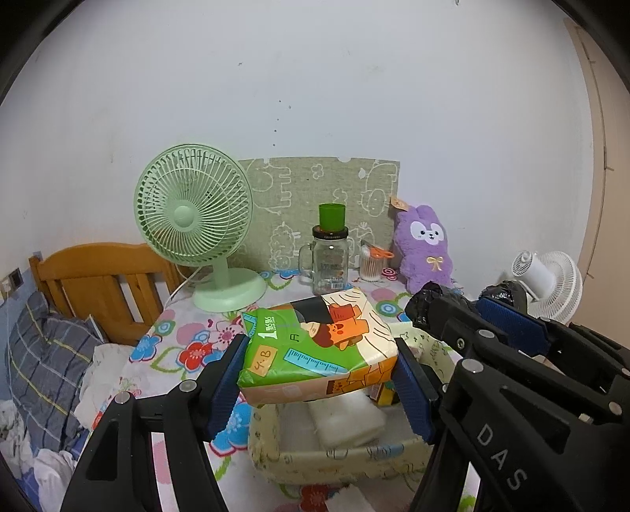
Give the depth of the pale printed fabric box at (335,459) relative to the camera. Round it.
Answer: 0.13 m
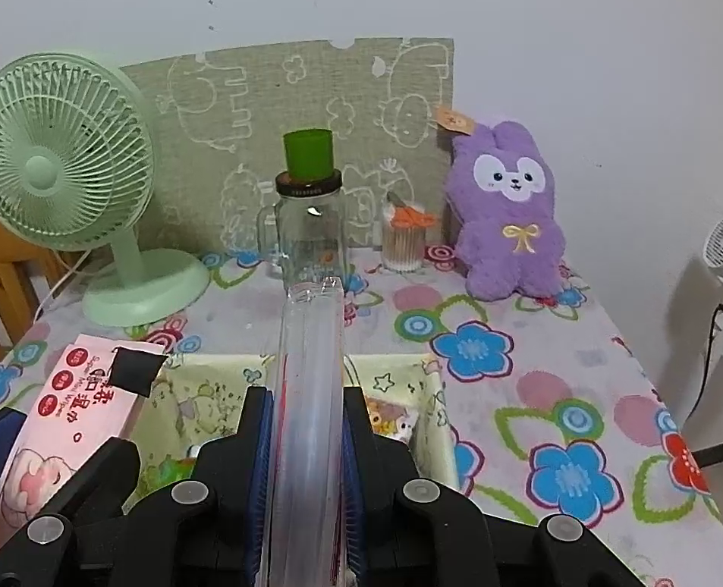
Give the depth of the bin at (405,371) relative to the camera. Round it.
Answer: 0.29 m
